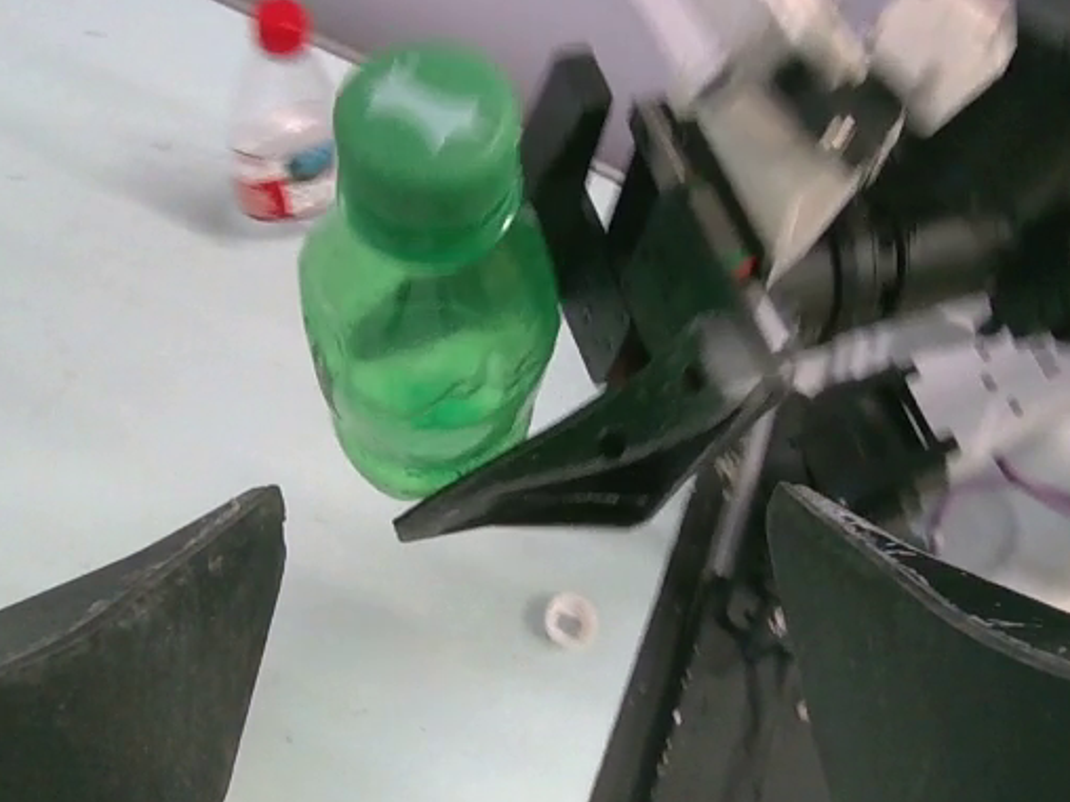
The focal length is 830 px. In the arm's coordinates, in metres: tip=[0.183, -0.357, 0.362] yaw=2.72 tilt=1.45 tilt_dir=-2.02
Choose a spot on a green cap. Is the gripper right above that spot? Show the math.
Green cap: at (428, 114)
Going straight down, the gripper lands at: (398, 785)
Error right in the image ≈ -0.025 m, ignoring height (the point only appears right of the landing spot because of the viewpoint)
Error up in the image ≈ 0.043 m
Image right, in the arm's axes = (cos(yaw), sin(yaw)) = (cos(2.72), sin(2.72)) = (-0.912, 0.409)
Image up, in the arm's axes = (-sin(yaw), cos(yaw)) = (-0.409, -0.912)
Move = error right × image right + error up × image up = -0.025 × (-0.912, 0.409) + 0.043 × (-0.409, -0.912) = (0.005, -0.049) m
Goal = tip + move = (0.183, -0.357) + (0.005, -0.049) = (0.188, -0.406) m
Distance to move = √(0.005² + (-0.049)²) = 0.049 m
Lined up (within 0.02 m)? 0.049 ≥ 0.02, so no
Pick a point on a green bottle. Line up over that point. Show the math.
Green bottle: at (428, 289)
Going straight down, the gripper lands at: (398, 785)
Error right in the image ≈ -0.021 m, ignoring height (the point only appears right of the landing spot because of the viewpoint)
Error up in the image ≈ 0.039 m
Image right, in the arm's axes = (cos(yaw), sin(yaw)) = (cos(2.72), sin(2.72)) = (-0.912, 0.409)
Image up, in the arm's axes = (-sin(yaw), cos(yaw)) = (-0.409, -0.912)
Move = error right × image right + error up × image up = -0.021 × (-0.912, 0.409) + 0.039 × (-0.409, -0.912) = (0.003, -0.044) m
Goal = tip + move = (0.183, -0.357) + (0.003, -0.044) = (0.186, -0.401) m
Distance to move = √(0.003² + (-0.044)²) = 0.044 m
Already lined up (within 0.02 m)? 0.044 ≥ 0.02, so no
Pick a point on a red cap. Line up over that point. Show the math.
Red cap: at (283, 19)
Going straight down, the gripper lands at: (398, 785)
Error right in the image ≈ -0.110 m
Error up in the image ≈ 0.376 m
Image right, in the arm's axes = (cos(yaw), sin(yaw)) = (cos(2.72), sin(2.72)) = (-0.912, 0.409)
Image up, in the arm's axes = (-sin(yaw), cos(yaw)) = (-0.409, -0.912)
Move = error right × image right + error up × image up = -0.110 × (-0.912, 0.409) + 0.376 × (-0.409, -0.912) = (-0.053, -0.388) m
Goal = tip + move = (0.183, -0.357) + (-0.053, -0.388) = (0.130, -0.745) m
Distance to move = √((-0.053)² + (-0.388)²) = 0.392 m
Already lined up (within 0.02 m)? 0.392 ≥ 0.02, so no
